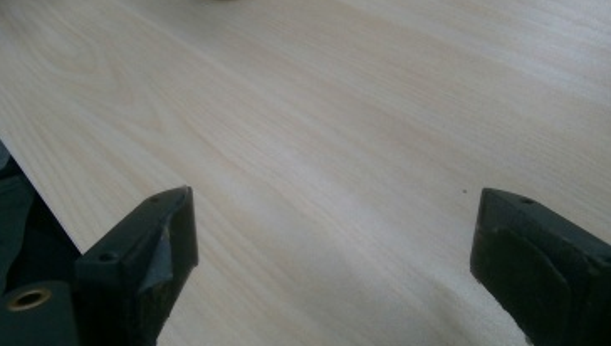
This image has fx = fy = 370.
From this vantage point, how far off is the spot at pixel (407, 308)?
12.8 centimetres
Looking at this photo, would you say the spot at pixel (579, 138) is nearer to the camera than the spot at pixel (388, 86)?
Yes
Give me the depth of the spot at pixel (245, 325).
13.3 centimetres
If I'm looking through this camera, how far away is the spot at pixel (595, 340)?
6.6 centimetres
